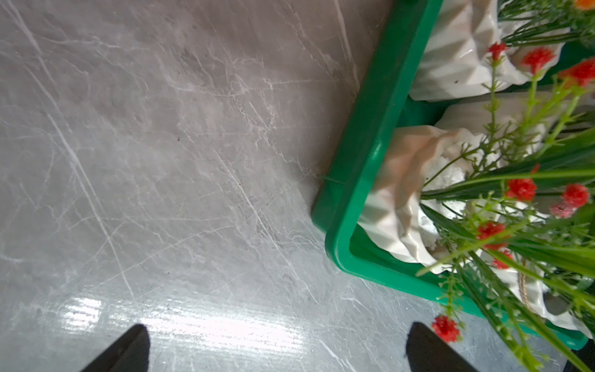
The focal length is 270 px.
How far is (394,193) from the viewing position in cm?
16.7

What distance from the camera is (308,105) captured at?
0.21m

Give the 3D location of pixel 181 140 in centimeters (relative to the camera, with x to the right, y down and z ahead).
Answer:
(-7.9, -2.9, 17.7)

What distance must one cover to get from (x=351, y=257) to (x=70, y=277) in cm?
17.9

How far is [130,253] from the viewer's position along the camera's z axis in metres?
0.17

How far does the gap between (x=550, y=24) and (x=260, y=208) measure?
0.21m

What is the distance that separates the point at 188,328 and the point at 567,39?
30.7 cm

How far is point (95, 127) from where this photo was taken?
6.13 inches

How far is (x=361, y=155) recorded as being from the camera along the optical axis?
0.17 meters

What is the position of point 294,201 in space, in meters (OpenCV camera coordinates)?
(-0.003, 0.012, 0.218)

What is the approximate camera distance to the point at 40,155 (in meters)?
0.15

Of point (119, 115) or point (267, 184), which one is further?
point (267, 184)

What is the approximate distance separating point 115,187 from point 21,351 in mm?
112

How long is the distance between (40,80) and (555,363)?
0.70 metres

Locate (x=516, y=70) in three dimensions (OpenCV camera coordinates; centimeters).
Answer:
(14.0, -6.9, 18.2)

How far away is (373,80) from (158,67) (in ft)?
0.52

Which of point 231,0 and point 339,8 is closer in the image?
point 231,0

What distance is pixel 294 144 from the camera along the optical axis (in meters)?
0.21

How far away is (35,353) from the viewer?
15.8cm

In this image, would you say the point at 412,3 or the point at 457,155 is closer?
the point at 457,155

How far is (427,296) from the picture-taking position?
0.672 ft
